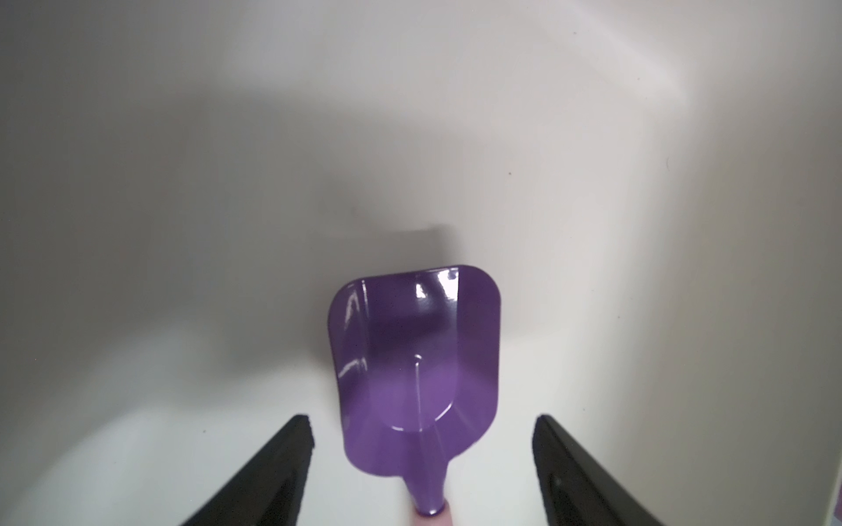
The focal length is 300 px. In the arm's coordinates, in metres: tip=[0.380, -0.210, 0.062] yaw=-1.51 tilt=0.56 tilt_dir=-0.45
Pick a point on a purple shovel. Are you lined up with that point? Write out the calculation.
Purple shovel: at (413, 325)
Going straight down, the gripper lands at: (397, 387)
Offset right in the picture: about 0.007 m
Offset up in the picture: about 0.025 m
Picture right, in the arm's axes = (cos(yaw), sin(yaw)) = (cos(-1.51), sin(-1.51)) = (0.061, -0.998)
Picture up, in the arm's axes = (-sin(yaw), cos(yaw)) = (0.998, 0.061)
Move = offset right * picture right + offset up * picture up = 0.007 * (0.061, -0.998) + 0.025 * (0.998, 0.061) = (0.025, -0.005) m
Target = tip + move = (0.380, -0.210) + (0.025, -0.005) = (0.405, -0.215) m
Length of the move = sqrt(0.025^2 + (-0.005)^2) = 0.025 m
Lined up (within 0.02 m)? 0.025 >= 0.02, so no
